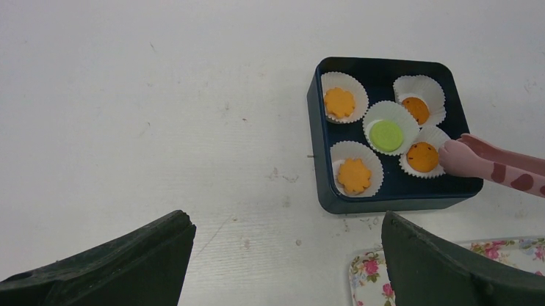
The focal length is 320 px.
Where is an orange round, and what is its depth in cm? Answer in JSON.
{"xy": [423, 157], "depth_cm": 41.9}
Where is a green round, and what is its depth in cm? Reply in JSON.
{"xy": [386, 133], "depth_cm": 42.2}
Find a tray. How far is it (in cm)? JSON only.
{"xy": [540, 256], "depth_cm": 40.3}
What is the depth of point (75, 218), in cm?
33.4
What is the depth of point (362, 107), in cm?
41.5
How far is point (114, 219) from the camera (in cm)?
33.9
